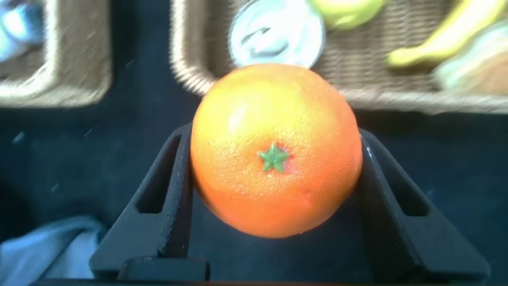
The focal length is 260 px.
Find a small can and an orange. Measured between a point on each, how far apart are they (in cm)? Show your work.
Small can: at (278, 30), depth ≈ 18.6 cm
Orange: at (275, 141), depth ≈ 9.0 cm
Difference across the image ≈ 8.3 cm
Depth difference = 18.6 - 9.0 = 9.6 cm
Total distance = √(difference across the image² + depth difference²) = √(8.3² + 9.6²) = 12.7 cm
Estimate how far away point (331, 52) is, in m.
0.227
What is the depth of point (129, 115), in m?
0.236
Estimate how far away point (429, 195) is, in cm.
24.0
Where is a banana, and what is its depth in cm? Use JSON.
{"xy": [475, 13], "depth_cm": 19.5}
